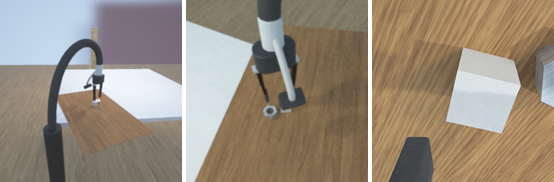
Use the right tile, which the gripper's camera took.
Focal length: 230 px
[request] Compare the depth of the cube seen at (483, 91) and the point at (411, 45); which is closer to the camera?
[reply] the cube seen at (483, 91)
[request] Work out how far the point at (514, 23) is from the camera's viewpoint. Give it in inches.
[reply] 4.2 inches
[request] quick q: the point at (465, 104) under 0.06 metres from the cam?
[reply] no
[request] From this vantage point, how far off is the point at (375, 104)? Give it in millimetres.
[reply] 139 millimetres
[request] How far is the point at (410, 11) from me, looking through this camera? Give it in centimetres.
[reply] 10.9 centimetres
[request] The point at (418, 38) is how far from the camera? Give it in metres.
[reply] 0.115 metres
